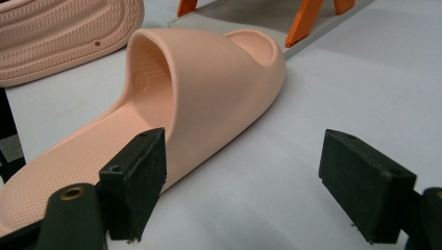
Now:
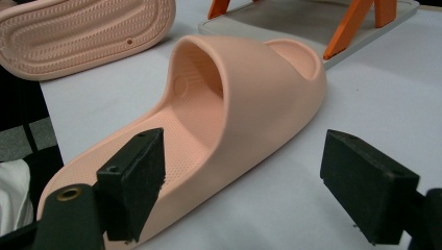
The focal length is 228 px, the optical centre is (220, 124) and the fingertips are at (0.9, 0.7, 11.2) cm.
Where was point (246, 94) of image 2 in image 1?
[196, 82]
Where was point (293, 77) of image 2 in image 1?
[248, 64]
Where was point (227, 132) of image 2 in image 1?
[179, 121]
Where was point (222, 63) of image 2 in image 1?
[169, 53]
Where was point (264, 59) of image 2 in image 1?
[216, 48]
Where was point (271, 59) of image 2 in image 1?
[225, 48]
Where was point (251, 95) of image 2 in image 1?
[202, 83]
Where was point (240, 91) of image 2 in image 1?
[189, 80]
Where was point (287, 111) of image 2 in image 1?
[243, 97]
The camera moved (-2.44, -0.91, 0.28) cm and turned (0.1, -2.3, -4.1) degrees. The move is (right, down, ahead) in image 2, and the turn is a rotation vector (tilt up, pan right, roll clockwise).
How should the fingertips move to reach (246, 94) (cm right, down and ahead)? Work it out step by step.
Same point in image 1: (196, 82)
Lens distortion: small
Corrected for the turn = (196, 82) rotated by (-0.1, 2.3, 4.1) degrees = (208, 81)
Parallax in x = 208 - 246 = -38 px
Pixels from centre = 208 - 220 = -12 px
Depth = (focal length * move right - pixels from centre * move ahead) / parallax = (228 * (-2.44) - (-12) * 0.28) / (-38) = (-556.32 - (-3.36)) / (-38) = -552.96 / (-38) = 14.6 cm
Right of the camera = (x - centre x) * depth / focal length = (246 - 220) * 14.6 / 228 = 1.7 cm
Down from the camera = (y - centre y) * depth / focal length = (94 - 124) * 14.6 / 228 = -1.9 cm
Offset = (right, down, depth) - fingertips = (1.7, -1.9, 14.6) - (0.9, 0.7, 11.2) = (0.8, -2.6, 3.4) cm
Between the fingers? no
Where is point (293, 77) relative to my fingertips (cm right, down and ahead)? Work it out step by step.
Same point in image 1: (248, 64)
Lens distortion: small
Corrected for the turn = (248, 64) rotated by (-0.1, 2.3, 4.1) degrees = (262, 67)
Parallax in x = 262 - 293 = -31 px
Pixels from centre = 262 - 220 = 42 px
Depth = (focal length * move right - pixels from centre * move ahead) / parallax = (228 * (-2.44) - 42 * 0.28) / (-31) = (-556.32 - 11.76) / (-31) = -568.08 / (-31) = 18.3 cm
Right of the camera = (x - centre x) * depth / focal length = (293 - 220) * 18.3 / 228 = 5.9 cm
Down from the camera = (y - centre y) * depth / focal length = (77 - 124) * 18.3 / 228 = -3.8 cm
Offset = (right, down, depth) - fingertips = (5.9, -3.8, 18.3) - (0.9, 0.7, 11.2) = (5.0, -4.5, 7.1) cm
Between the fingers? no
